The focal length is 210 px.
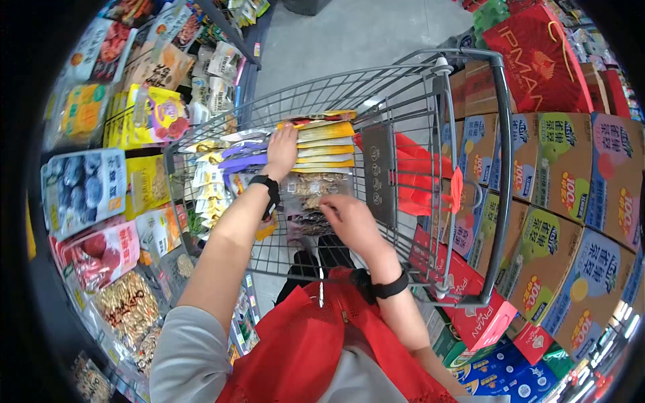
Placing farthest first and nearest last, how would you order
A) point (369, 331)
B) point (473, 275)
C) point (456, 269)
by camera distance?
point (456, 269)
point (473, 275)
point (369, 331)

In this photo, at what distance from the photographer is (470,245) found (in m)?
0.750

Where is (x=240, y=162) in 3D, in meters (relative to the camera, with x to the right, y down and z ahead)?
(-0.295, -0.159, 0.542)

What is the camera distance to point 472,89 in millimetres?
711

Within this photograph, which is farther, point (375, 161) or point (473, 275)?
point (473, 275)

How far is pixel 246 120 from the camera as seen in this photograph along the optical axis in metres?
0.954

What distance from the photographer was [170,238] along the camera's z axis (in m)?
0.527

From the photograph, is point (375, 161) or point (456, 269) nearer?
point (375, 161)

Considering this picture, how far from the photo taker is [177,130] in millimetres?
473

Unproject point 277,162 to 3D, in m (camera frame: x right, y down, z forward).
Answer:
(-0.144, -0.121, 0.442)

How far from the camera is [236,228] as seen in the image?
0.282 metres

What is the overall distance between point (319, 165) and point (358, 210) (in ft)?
1.170

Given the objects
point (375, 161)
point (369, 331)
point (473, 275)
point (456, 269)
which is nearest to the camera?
point (369, 331)

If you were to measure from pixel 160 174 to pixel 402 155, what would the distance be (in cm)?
74.0

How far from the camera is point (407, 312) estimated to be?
300 mm

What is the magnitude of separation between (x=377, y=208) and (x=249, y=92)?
0.977 m

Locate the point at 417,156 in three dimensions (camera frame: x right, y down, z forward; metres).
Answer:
(0.167, -0.132, 0.419)

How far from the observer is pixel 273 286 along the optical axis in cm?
137.6

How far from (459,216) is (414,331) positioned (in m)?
0.742

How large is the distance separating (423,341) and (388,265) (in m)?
0.157

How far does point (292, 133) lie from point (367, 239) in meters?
0.333

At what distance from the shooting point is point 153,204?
47.7 cm
